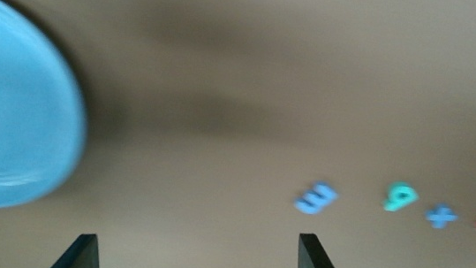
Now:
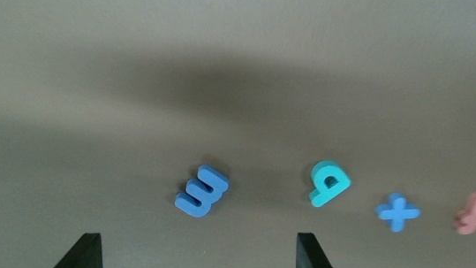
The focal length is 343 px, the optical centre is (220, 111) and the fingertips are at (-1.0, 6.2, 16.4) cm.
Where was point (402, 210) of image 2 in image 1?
[444, 215]
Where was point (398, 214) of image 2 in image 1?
[441, 217]
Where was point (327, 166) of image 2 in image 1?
[400, 185]
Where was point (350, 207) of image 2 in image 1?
[411, 212]
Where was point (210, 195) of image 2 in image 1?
[322, 202]
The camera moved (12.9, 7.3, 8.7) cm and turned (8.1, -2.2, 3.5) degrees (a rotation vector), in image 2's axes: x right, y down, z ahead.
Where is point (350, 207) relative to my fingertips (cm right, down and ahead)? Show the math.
Same point in image 1: (411, 212)
Lens distortion: small
Corrected for the turn = (411, 212) rotated by (-8.1, 2.2, -3.5) degrees = (447, 257)
Disparity in x = 447 - 350 = 97 px
Pixels from centre = 447 - 220 = 227 px
Depth = (focal length * move right - pixels from centre * move ahead) / disparity = (343 * 12.9 - 227 * 8.7) / 97 = (4424.7 - 1974.9) / 97 = 2449.8 / 97 = 25.3 cm
Right of the camera = (x - centre x) * depth / focal length = (350 - 220) * 25.3 / 343 = 9.6 cm
Down from the camera = (y - centre y) * depth / focal length = (207 - 111) * 25.3 / 343 = 7.1 cm
Offset = (right, down, depth) - fingertips = (9.6, 7.1, 25.3) - (-1.0, 6.2, 16.4) = (10.6, 0.9, 8.9) cm
If I closed now, would that point be between the fingertips? no
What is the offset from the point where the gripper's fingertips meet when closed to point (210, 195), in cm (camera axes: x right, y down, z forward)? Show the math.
Same point in image 1: (322, 202)
Lens distortion: small
Corrected for the turn = (322, 202) rotated by (-8.1, 2.2, -3.5) degrees = (349, 250)
Disparity in x = 349 - 210 = 139 px
Pixels from centre = 349 - 220 = 129 px
Depth = (focal length * move right - pixels from centre * move ahead) / disparity = (343 * 12.9 - 129 * 8.7) / 139 = (4424.7 - 1122.3) / 139 = 3302.4 / 139 = 23.8 cm
Right of the camera = (x - centre x) * depth / focal length = (210 - 220) * 23.8 / 343 = -0.7 cm
Down from the camera = (y - centre y) * depth / focal length = (195 - 111) * 23.8 / 343 = 5.8 cm
Offset = (right, down, depth) - fingertips = (-0.7, 5.8, 23.8) - (-1.0, 6.2, 16.4) = (0.3, -0.4, 7.4) cm
If I closed now, would that point be between the fingertips? no
